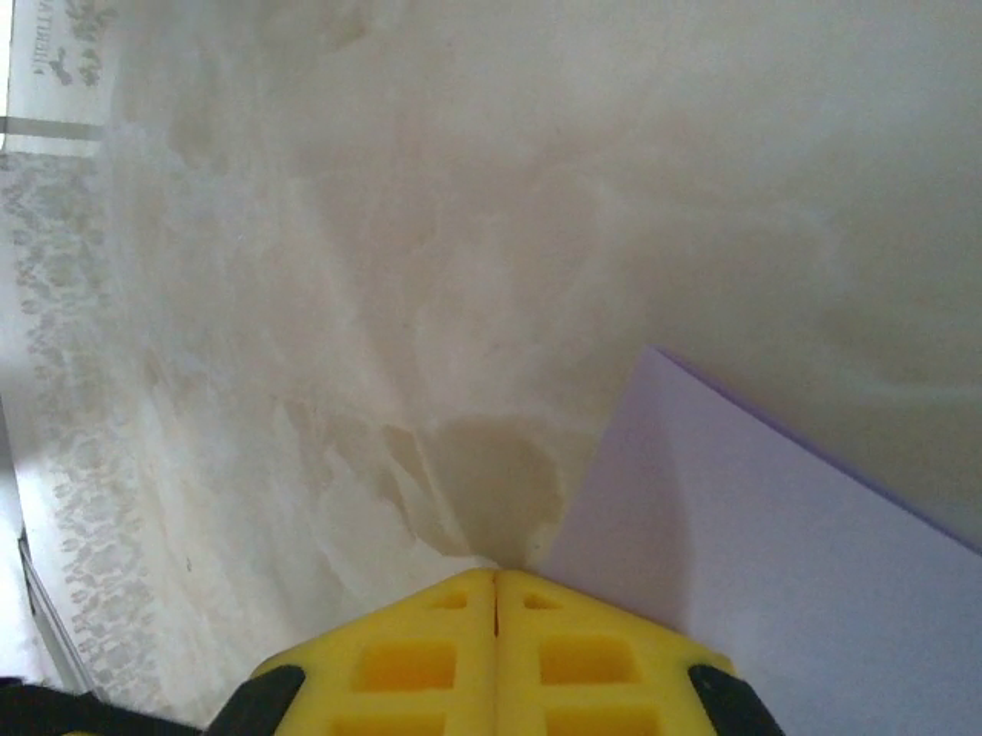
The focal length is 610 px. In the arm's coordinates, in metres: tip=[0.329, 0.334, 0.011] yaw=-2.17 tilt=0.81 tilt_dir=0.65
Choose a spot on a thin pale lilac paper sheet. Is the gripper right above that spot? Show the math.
Thin pale lilac paper sheet: at (708, 525)
Going straight down, the gripper lands at: (506, 595)
Gap right in the picture ≈ 0.032 m
Gap up in the picture ≈ 0.023 m
Picture right, in the arm's axes = (cos(yaw), sin(yaw)) = (cos(-2.17), sin(-2.17)) = (-0.564, -0.826)
Picture up, in the arm's axes = (-sin(yaw), cos(yaw)) = (0.826, -0.564)
Move = gap right × picture right + gap up × picture up = 0.032 × (-0.564, -0.826) + 0.023 × (0.826, -0.564) = (0.001, -0.039) m
Target = tip + move = (0.329, 0.334) + (0.001, -0.039) = (0.330, 0.295) m
Distance to move = √(0.001² + (-0.039)²) = 0.039 m
Lined up (within 0.02 m)? 0.039 ≥ 0.02, so no
